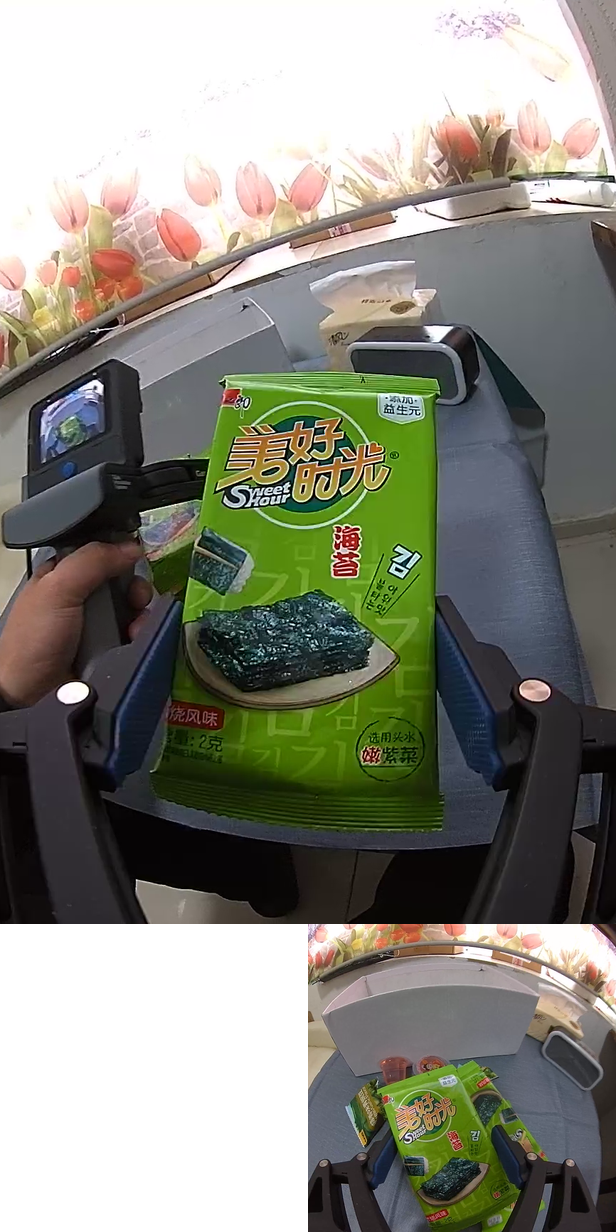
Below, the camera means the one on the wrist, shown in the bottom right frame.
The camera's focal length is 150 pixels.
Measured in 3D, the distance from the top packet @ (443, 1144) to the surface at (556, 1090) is 0.22 metres.
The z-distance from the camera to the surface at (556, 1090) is 0.22 metres.
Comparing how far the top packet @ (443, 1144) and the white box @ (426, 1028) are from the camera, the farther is the white box.
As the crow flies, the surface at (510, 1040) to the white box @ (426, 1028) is 0.13 metres.
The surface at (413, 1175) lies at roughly 0.07 metres from the camera.
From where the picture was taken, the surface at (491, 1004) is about 0.16 metres away.
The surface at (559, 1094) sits 0.21 metres from the camera.
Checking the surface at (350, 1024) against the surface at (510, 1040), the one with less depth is the surface at (350, 1024).
